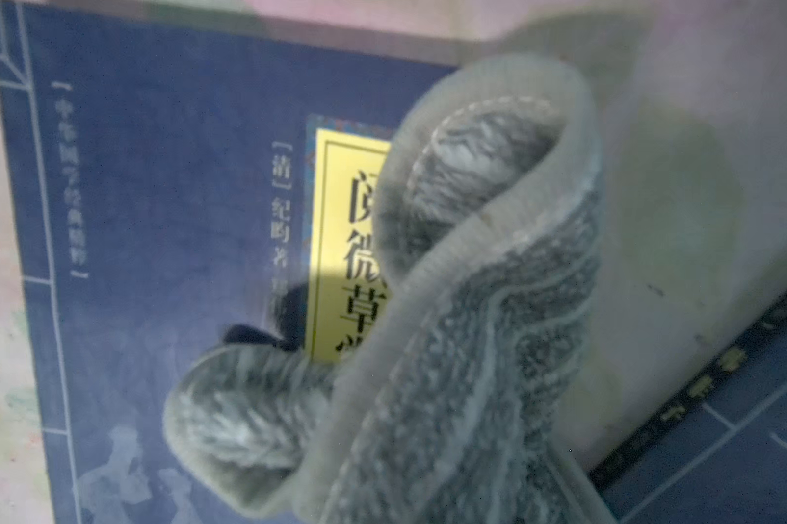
When the blue cover at (158, 122) is moved to the grey cloth at (357, 445), does it go right or left in the photo?
(A) right
(B) left
=> A
When the grey cloth at (357, 445) is moved over to the blue cover at (158, 122), does it end up farther from the camera or closer to it?
(A) closer
(B) farther
=> B
Please state whether the blue cover at (158, 122) is down or up from the grey cloth at (357, 445) in the image frame.
(A) down
(B) up
=> B
